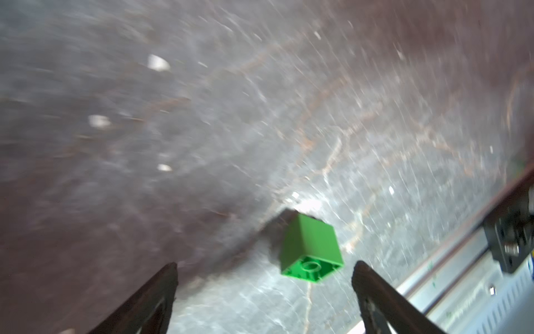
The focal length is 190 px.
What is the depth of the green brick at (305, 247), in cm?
12.7
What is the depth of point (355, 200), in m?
0.167
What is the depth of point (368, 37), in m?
0.175
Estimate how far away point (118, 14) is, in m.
0.116
